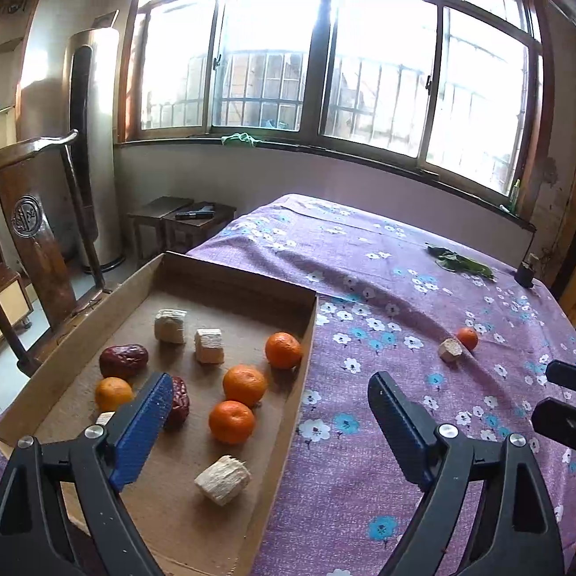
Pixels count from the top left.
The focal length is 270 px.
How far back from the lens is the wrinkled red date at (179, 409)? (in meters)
0.188 metres.

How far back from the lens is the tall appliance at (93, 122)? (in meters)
1.135 metres.

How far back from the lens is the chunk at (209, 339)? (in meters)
0.239 metres.

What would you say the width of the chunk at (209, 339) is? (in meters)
I'd say 0.025 metres.

